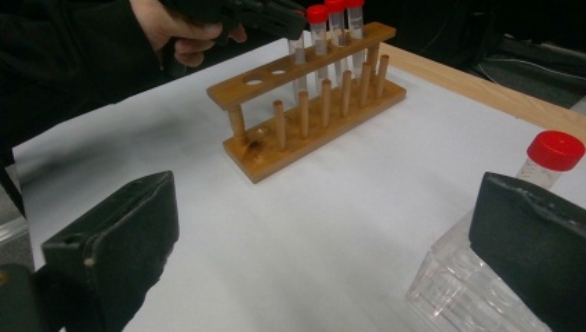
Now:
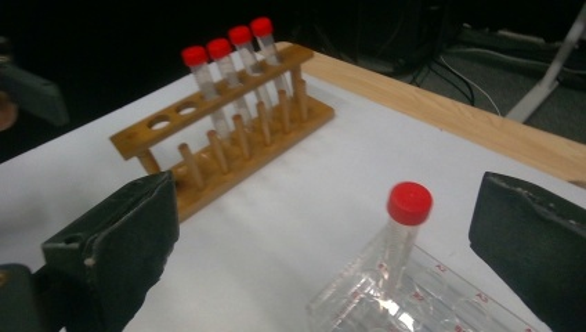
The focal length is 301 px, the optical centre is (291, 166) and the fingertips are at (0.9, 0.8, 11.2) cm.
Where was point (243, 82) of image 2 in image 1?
[329, 52]
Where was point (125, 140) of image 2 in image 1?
[222, 92]
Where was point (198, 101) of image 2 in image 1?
[287, 65]
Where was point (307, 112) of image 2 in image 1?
[382, 90]
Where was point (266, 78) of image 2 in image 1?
[348, 51]
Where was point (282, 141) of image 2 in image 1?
[357, 115]
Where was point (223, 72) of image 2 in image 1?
[313, 39]
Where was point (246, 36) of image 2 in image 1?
[340, 6]
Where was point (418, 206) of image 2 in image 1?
[571, 151]
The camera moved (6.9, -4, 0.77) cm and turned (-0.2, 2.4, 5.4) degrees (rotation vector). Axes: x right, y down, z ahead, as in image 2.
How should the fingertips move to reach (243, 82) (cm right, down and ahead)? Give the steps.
In image 1: (329, 52)
Lens distortion: small
Corrected for the turn = (329, 52) rotated by (0.2, -2.4, -5.4) degrees = (305, 49)
Parallax in x = 305 - 243 = 62 px
Pixels from centre = 305 - 291 = 14 px
Depth = (focal length × move right - pixels from centre × move ahead) / parallax = (301 × 6.9 - 14 × 0.77) / 62 = (2076.9 - 10.78) / 62 = 2066.12 / 62 = 33.3 cm
Right of the camera = (x - centre x) × depth / focal length = (243 - 291) × 33.3 / 301 = -5.3 cm
Down from the camera = (y - centre y) × depth / focal length = (82 - 166) × 33.3 / 301 = -9.3 cm
Offset = (right, down, depth) - fingertips = (-5.3, -9.3, 33.3) - (0.9, 0.8, 11.2) = (-6.2, -10.1, 22.1) cm
Would closing now pinch that exact spot? no
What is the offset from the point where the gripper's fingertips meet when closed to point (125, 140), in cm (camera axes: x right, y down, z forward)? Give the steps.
In image 1: (222, 92)
Lens distortion: small
Corrected for the turn = (222, 92) rotated by (0.2, -2.4, -5.4) degrees = (202, 98)
Parallax in x = 202 - 125 = 77 px
Pixels from centre = 202 - 291 = -89 px
Depth = (focal length × move right - pixels from centre × move ahead) / parallax = (301 × 6.9 - (-89) × 0.77) / 77 = (2076.9 - (-68.53)) / 77 = 2145.43 / 77 = 27.9 cm
Right of the camera ≈ -15.6 cm
Down from the camera ≈ -2.4 cm
Offset = (right, down, depth) - fingertips = (-15.6, -2.4, 27.9) - (0.9, 0.8, 11.2) = (-16.5, -3.2, 16.7) cm
Would closing now pinch that exact spot? no
